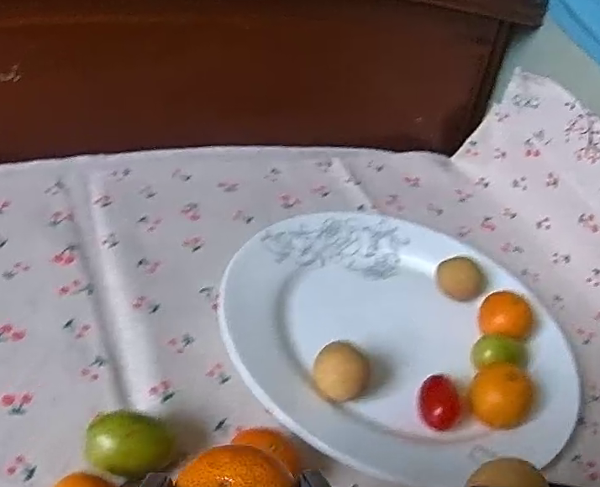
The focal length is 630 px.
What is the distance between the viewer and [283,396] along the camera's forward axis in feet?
0.892

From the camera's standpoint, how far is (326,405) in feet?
0.910

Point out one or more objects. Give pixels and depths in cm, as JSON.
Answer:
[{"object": "white plate", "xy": [347, 302], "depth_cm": 34.9}, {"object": "brown wooden cabinet", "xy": [204, 49], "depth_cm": 40.4}]

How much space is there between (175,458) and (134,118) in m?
0.253

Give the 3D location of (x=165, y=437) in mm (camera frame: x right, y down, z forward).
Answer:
(-53, 77, 236)

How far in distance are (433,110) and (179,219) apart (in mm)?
245

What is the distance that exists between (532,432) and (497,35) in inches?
13.18

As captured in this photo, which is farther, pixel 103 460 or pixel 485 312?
pixel 485 312

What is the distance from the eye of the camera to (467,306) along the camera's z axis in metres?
0.371

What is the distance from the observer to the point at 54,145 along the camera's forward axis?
0.402 metres

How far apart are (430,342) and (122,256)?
7.03 inches

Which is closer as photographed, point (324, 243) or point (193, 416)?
point (193, 416)

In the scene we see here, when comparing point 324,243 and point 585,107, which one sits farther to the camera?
point 585,107

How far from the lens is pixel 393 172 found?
491mm

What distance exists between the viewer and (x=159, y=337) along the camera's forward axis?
30.1cm

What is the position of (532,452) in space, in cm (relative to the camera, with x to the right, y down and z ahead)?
(11.4, 9.7, 27.6)

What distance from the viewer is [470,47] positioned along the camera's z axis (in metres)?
0.481

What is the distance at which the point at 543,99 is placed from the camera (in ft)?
1.528
